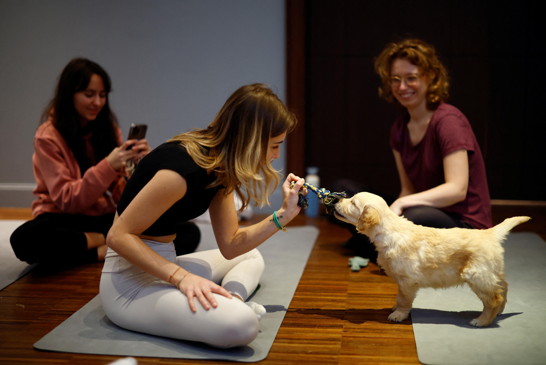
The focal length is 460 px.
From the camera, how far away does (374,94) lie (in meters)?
4.30

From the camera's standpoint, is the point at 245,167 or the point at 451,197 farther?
the point at 451,197

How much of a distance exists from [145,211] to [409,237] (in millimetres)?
1031

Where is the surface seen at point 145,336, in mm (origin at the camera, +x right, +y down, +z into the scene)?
(-492, 593, 1771)

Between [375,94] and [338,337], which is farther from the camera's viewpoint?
[375,94]

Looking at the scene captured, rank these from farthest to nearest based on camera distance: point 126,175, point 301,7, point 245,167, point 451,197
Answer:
point 301,7
point 126,175
point 451,197
point 245,167

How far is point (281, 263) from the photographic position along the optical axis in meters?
2.78

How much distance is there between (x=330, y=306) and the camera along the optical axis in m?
2.13

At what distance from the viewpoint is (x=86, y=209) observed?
2.80 meters

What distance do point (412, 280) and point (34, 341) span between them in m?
1.50

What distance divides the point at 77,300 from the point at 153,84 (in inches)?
101

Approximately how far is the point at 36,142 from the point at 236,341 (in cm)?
182

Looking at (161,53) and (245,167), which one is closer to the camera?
(245,167)

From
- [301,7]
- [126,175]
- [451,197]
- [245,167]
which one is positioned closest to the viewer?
[245,167]

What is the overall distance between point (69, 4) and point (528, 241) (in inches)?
169

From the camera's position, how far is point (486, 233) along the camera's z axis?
1844 millimetres

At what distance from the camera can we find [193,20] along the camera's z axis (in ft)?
13.7

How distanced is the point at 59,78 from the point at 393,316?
2.27 meters

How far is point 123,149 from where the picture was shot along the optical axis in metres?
2.67

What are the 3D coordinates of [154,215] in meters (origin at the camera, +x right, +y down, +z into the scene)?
(-0.42, 0.11, 1.62)

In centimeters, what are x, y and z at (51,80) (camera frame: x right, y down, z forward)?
(-207, -95, 430)

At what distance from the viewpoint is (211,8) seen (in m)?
4.16

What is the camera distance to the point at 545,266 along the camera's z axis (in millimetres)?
2633
